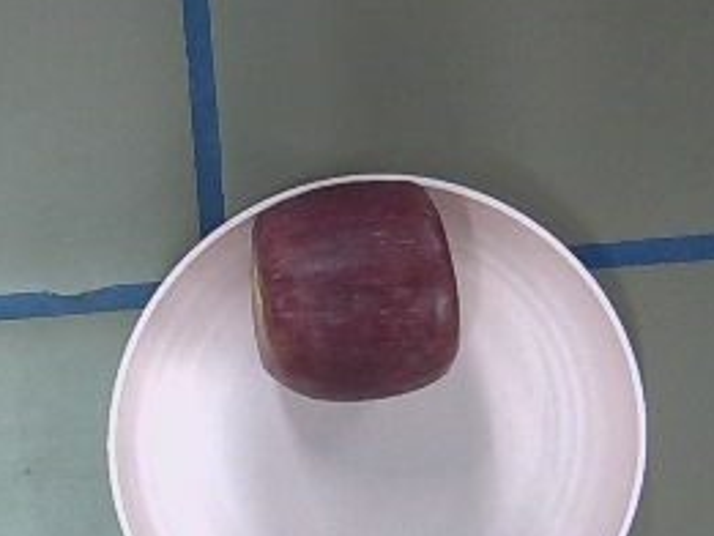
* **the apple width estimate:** 6 cm
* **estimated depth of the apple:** 41 cm
